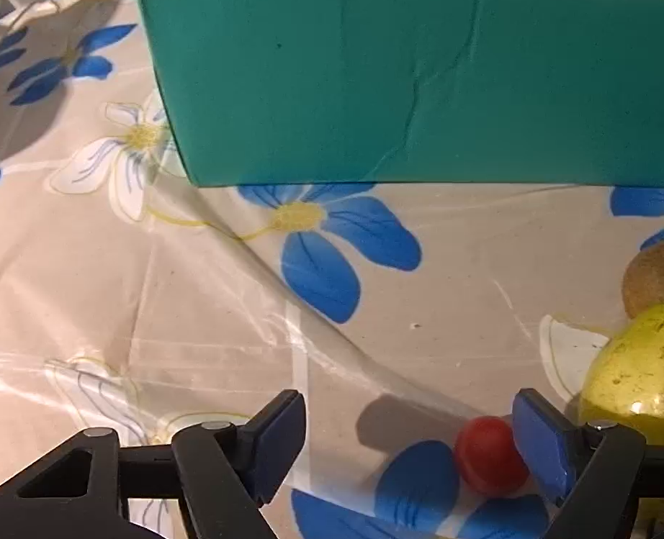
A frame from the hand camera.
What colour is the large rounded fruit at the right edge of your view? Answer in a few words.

Yellowish green

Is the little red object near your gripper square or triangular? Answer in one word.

Round

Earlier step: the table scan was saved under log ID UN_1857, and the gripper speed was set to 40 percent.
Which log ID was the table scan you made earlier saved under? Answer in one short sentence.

The table scan was saved under log ID UN_1857.

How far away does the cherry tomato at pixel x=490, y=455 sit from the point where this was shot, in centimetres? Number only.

15.8

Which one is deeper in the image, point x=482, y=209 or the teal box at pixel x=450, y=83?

point x=482, y=209

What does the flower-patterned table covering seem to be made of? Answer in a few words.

Thin, shiny plastic

